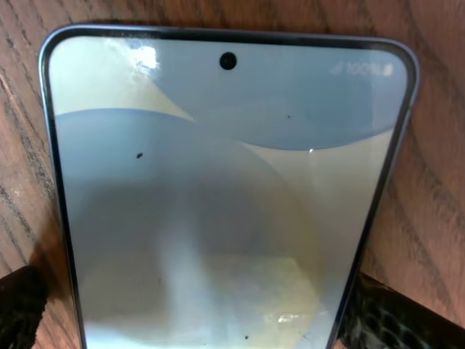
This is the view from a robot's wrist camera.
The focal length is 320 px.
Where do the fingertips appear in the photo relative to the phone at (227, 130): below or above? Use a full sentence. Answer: The fingertips appear below the phone at (227, 130) in the photo.
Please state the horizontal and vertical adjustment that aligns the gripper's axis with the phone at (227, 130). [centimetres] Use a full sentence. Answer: Aiming the tool tip at the phone at (227, 130) without moving forward requires 1 cm right and 5 cm up.
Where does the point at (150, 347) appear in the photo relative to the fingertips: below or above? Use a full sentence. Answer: The point at (150, 347) appears below the fingertips in the photo.
